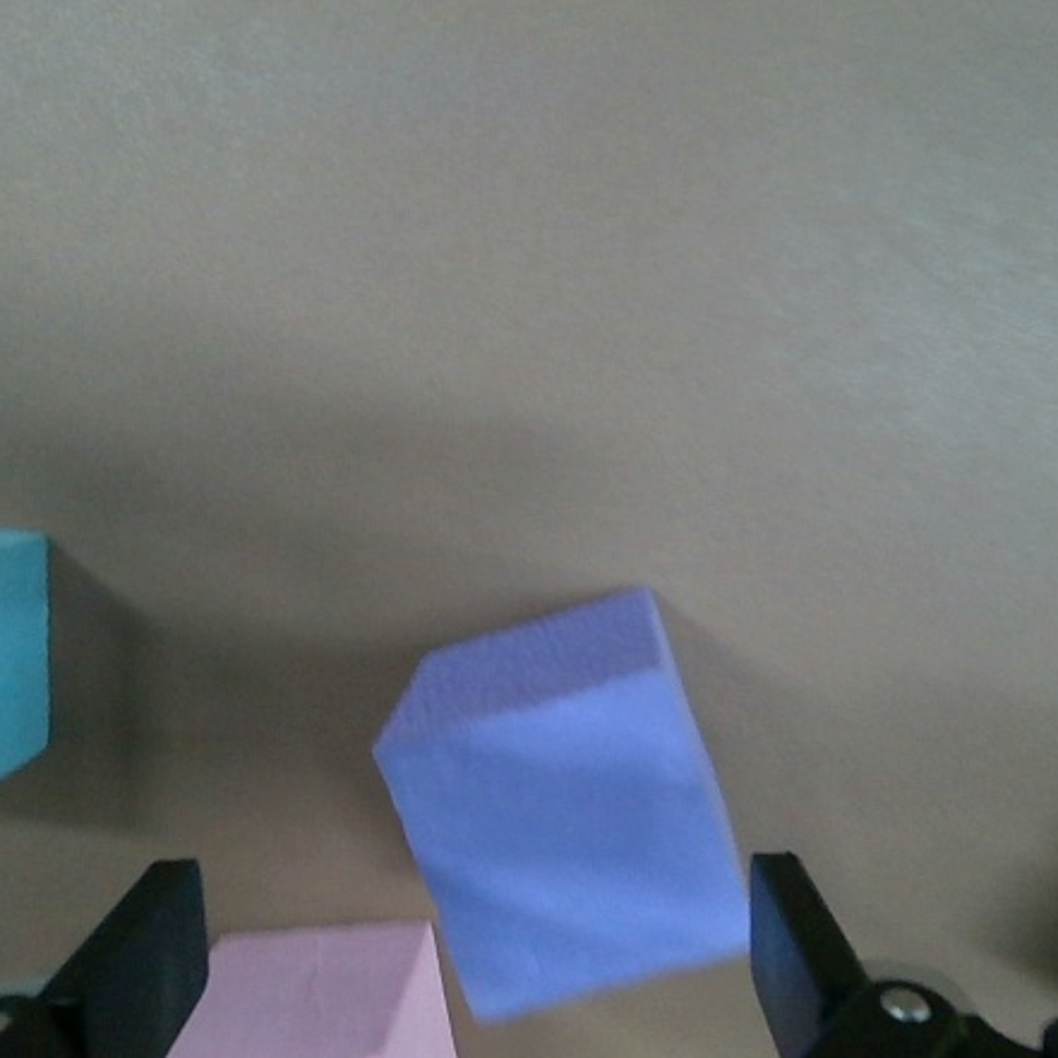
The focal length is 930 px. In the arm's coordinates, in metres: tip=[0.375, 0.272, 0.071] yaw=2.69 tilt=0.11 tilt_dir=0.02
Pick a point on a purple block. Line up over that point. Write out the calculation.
Purple block: at (543, 759)
Going straight down, the gripper lands at: (483, 858)
Gap right in the picture ≈ 0.011 m
Gap up in the picture ≈ 0.020 m
Picture right, in the arm's axes = (cos(yaw), sin(yaw)) = (cos(2.69), sin(2.69)) = (-0.900, 0.436)
Picture up, in the arm's axes = (-sin(yaw), cos(yaw)) = (-0.436, -0.900)
Move = gap right × picture right + gap up × picture up = 0.011 × (-0.900, 0.436) + 0.020 × (-0.436, -0.900) = (-0.019, -0.013) m
Target = tip + move = (0.375, 0.272) + (-0.019, -0.013) = (0.356, 0.259) m
Distance to move = √((-0.019)² + (-0.013)²) = 0.023 m
Lined up to begin with (within 0.02 m)? 0.023 ≥ 0.02, so no
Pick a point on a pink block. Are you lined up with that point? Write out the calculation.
Pink block: at (308, 1016)
Going straight down, the gripper lands at: (483, 858)
Gap right in the picture ≈ -0.047 m
Gap up in the picture ≈ -0.058 m
Picture right, in the arm's axes = (cos(yaw), sin(yaw)) = (cos(2.69), sin(2.69)) = (-0.900, 0.436)
Picture up, in the arm's axes = (-sin(yaw), cos(yaw)) = (-0.436, -0.900)
Move = gap right × picture right + gap up × picture up = -0.047 × (-0.900, 0.436) + (-0.058) × (-0.436, -0.900) = (0.068, 0.032) m
Target = tip + move = (0.375, 0.272) + (0.068, 0.032) = (0.443, 0.304) m
Distance to move = √(0.068² + 0.032²) = 0.075 m
Lined up (within 0.02 m)? 0.075 ≥ 0.02, so no
